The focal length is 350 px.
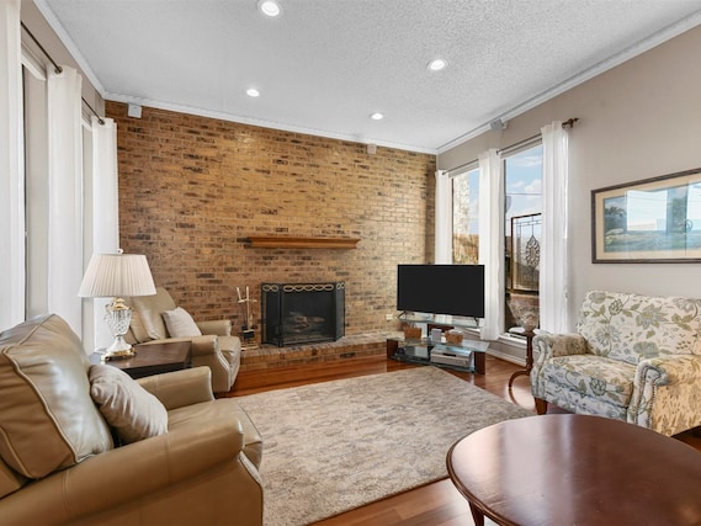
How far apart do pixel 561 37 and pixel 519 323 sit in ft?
9.87

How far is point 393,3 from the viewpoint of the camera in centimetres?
239

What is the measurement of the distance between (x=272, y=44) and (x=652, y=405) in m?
3.67

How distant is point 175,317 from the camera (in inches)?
128

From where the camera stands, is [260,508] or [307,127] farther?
[307,127]

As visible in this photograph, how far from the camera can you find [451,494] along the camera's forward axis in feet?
5.95

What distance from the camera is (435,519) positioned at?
1.64 meters

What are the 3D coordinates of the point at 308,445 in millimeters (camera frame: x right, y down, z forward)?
(-276, 1195, 2277)

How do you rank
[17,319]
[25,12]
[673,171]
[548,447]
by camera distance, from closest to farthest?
[548,447], [17,319], [25,12], [673,171]

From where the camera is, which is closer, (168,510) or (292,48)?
(168,510)

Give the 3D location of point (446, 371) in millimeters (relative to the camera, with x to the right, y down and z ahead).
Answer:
(1048, 1183, 3807)

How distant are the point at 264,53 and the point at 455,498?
3458 mm

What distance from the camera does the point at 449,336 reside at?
3988 millimetres

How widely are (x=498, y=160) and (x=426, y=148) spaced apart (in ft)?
4.44

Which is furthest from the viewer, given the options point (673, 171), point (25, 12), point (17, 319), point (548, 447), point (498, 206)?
point (498, 206)

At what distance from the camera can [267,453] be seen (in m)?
2.17

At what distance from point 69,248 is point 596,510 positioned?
3.15m

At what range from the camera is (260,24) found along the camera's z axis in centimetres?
259

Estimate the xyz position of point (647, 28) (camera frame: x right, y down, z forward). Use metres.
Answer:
(2.29, -1.81, 2.70)

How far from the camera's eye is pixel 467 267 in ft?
13.3

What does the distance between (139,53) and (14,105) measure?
165 cm

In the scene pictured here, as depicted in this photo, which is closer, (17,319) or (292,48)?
(17,319)

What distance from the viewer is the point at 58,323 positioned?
4.62ft
